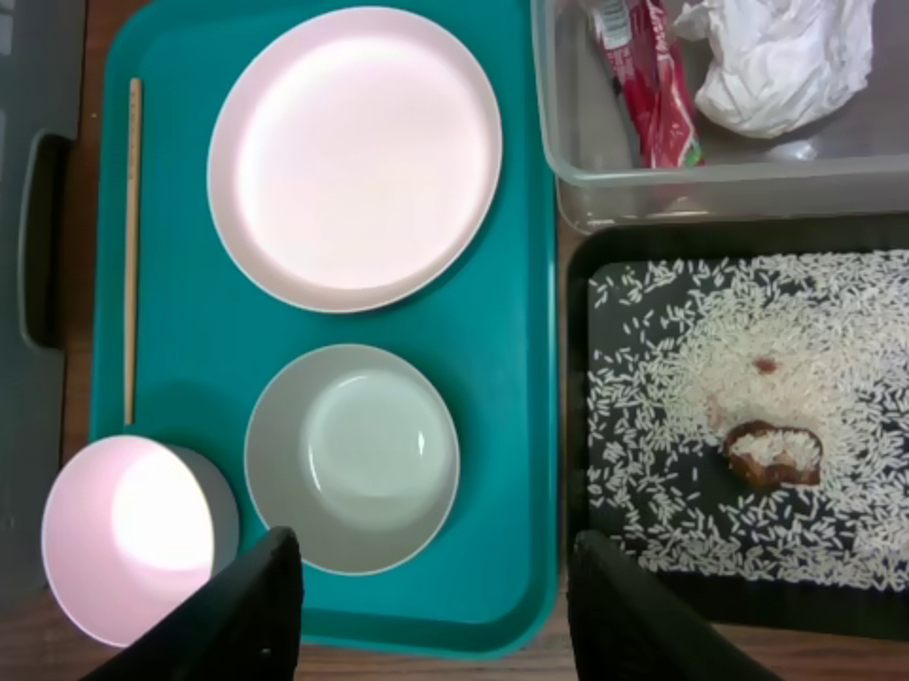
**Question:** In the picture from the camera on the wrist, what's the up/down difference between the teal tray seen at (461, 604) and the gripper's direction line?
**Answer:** Down 211 millimetres.

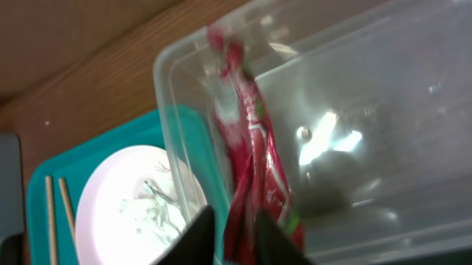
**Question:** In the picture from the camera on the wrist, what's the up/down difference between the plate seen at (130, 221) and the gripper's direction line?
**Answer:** Down 156 millimetres.

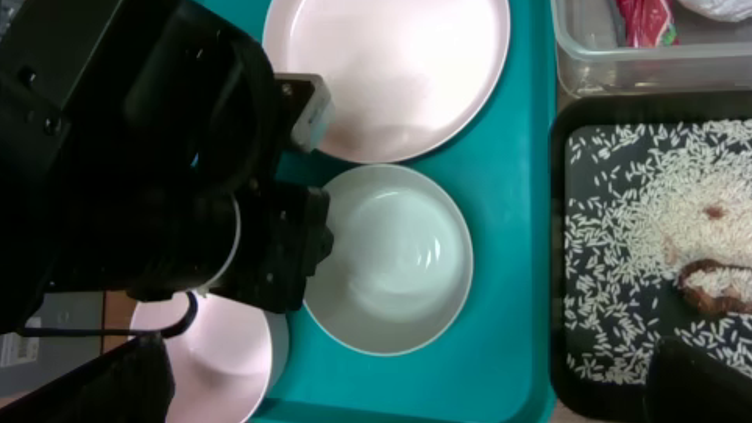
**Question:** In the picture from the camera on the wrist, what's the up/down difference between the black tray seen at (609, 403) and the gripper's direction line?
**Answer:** Down 188 millimetres.

